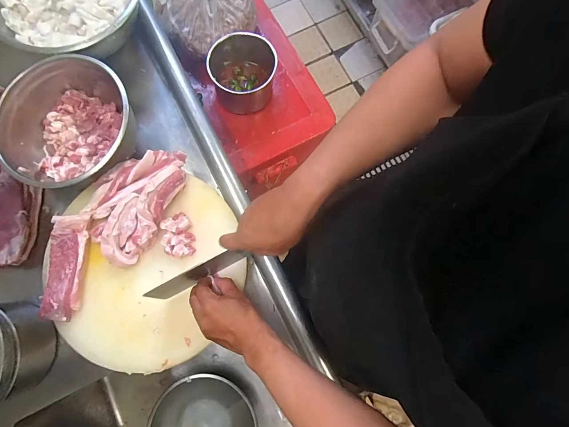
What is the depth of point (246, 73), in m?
0.826
